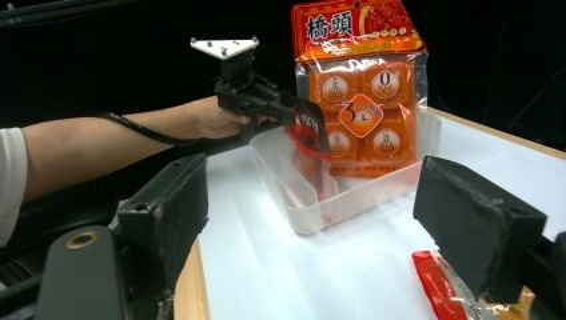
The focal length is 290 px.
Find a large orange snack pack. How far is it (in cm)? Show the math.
Pixel: (361, 50)
Edge pixels: (297, 92), (426, 83)
Size in pixels = sqrt((426 - 297)^2 + (92 - 83)^2) = 129 px
Physical size: about 18.1 cm
Distance = focal length * physical size / size in pixels = 290 * 18.1 / 129 = 40.7 cm
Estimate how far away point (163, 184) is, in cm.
7.6
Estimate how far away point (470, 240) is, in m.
0.072
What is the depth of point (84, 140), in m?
0.416
